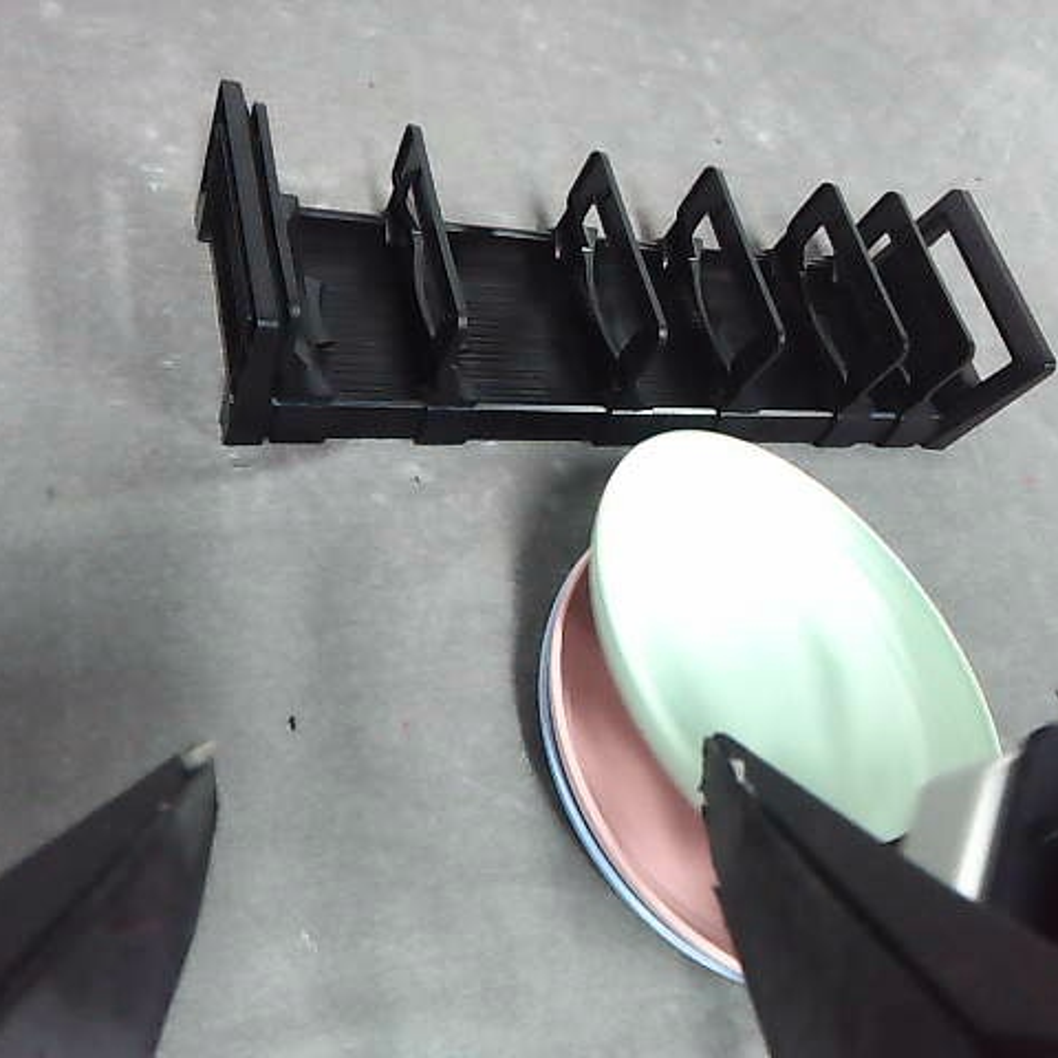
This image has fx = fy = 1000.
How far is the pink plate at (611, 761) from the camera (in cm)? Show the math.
True size ≈ 12.6 cm
Edge pixels: (557, 624), (699, 949)
Size in the image = √((699 − 557)² + (949 − 624)²) = 355 px
Distance = focal length × true size / size in the image = 1000 × 12.6 / 355 = 35.5 cm
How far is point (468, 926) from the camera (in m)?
0.35
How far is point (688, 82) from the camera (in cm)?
63.5
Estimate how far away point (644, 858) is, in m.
0.38
